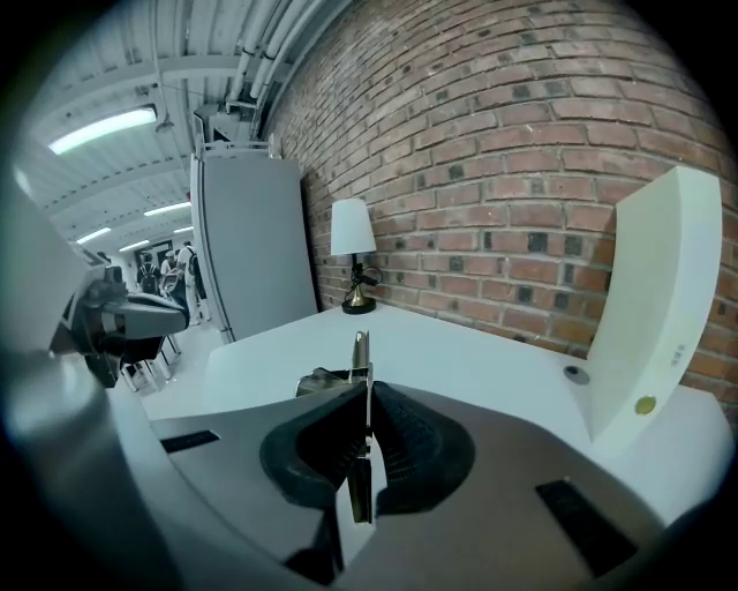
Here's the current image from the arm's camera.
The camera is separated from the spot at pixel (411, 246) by 52.1 cm.
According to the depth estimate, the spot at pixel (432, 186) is 41.7 cm from the camera.
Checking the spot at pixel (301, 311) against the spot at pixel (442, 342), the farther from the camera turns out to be the spot at pixel (301, 311).
